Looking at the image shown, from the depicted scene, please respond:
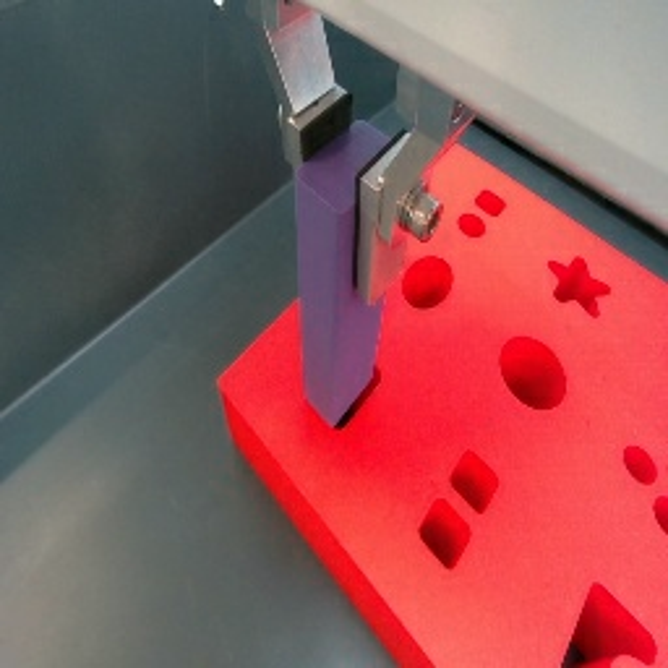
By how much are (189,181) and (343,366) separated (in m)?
0.185

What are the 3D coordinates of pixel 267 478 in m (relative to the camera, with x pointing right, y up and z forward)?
(-0.032, -0.060, 0.224)

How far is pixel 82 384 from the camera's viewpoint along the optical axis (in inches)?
10.22

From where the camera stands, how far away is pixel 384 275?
14.1cm

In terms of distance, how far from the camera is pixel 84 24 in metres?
0.224

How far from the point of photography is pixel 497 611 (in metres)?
0.163

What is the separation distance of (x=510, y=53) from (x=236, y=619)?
0.211 meters

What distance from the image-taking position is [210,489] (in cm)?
23.2

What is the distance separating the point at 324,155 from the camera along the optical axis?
0.130m

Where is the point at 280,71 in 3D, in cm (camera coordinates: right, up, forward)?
(-1.3, 5.7, 11.7)

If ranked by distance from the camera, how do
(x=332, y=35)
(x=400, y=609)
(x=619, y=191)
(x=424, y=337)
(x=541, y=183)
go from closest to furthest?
(x=619, y=191), (x=400, y=609), (x=424, y=337), (x=332, y=35), (x=541, y=183)

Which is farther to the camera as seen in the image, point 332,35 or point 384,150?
point 332,35

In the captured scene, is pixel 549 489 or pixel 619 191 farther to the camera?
pixel 549 489

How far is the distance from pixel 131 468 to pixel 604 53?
0.251 m

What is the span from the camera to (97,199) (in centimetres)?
25.4

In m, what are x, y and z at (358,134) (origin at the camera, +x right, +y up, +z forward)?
(0.011, 0.050, 0.135)

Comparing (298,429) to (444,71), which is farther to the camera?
(298,429)

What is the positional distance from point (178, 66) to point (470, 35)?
24.9cm

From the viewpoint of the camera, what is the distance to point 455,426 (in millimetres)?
201

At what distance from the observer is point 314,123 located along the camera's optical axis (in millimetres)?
126

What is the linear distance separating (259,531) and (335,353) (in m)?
0.104

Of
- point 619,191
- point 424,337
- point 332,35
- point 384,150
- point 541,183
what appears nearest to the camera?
point 619,191

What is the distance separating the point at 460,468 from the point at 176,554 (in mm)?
152
